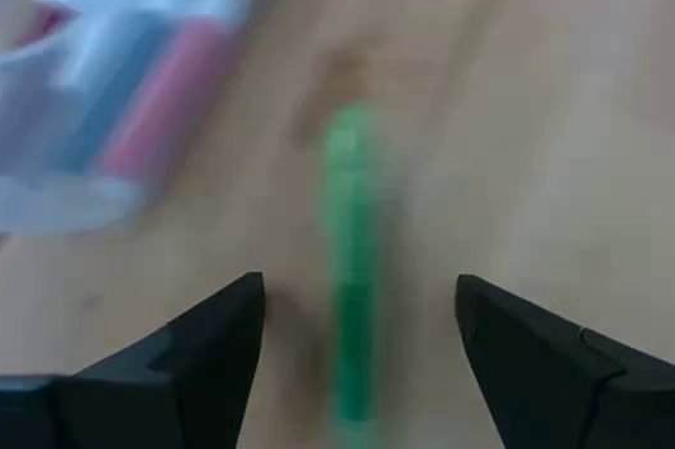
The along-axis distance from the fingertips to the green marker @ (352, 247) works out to 0.6 cm.
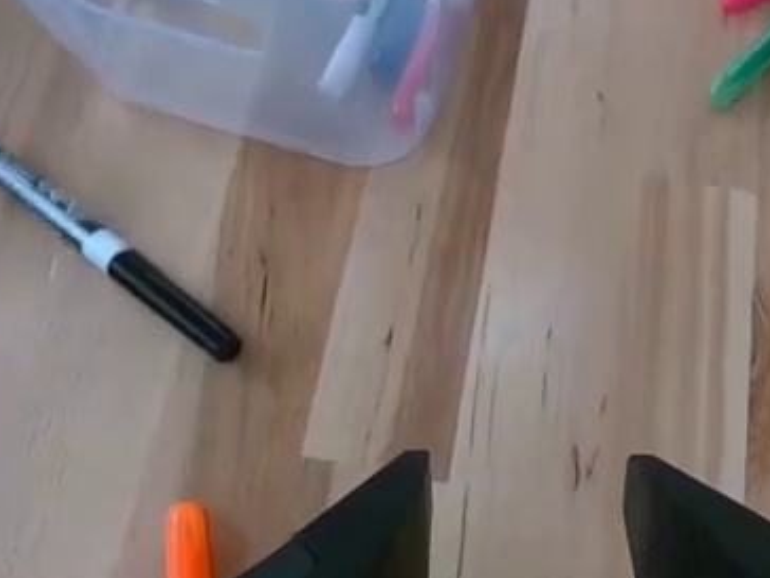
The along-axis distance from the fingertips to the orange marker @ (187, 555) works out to 6.1 cm.
